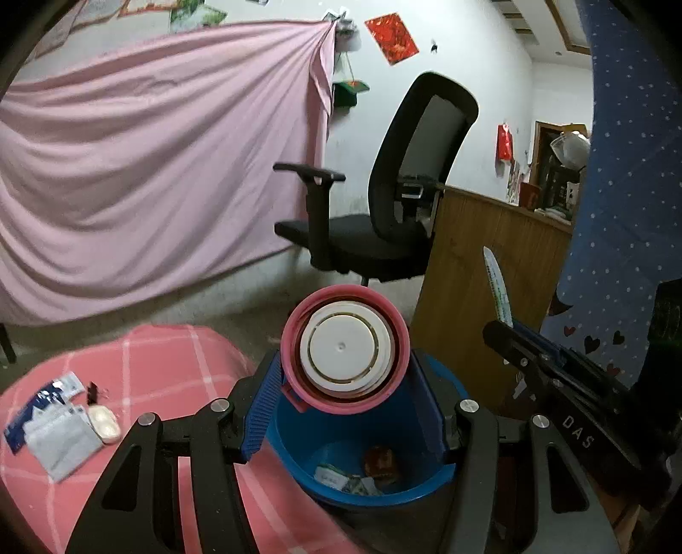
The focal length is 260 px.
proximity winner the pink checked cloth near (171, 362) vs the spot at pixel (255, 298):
pink checked cloth near (171, 362)
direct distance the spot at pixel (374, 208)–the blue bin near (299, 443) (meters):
0.511
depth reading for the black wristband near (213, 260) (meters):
not in frame
